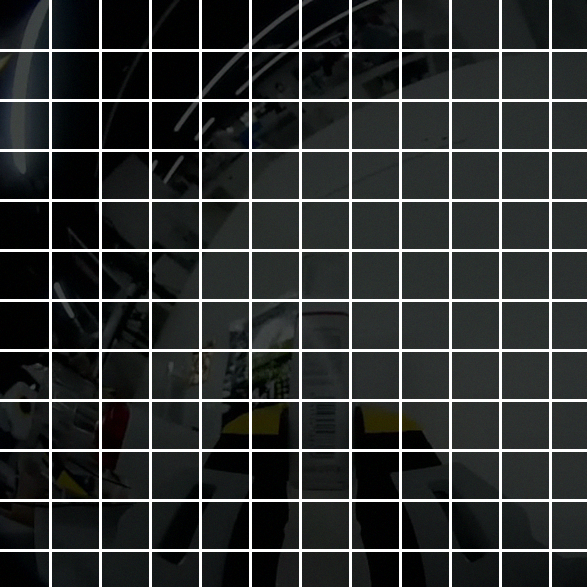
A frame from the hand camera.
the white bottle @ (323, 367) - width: 1 inch
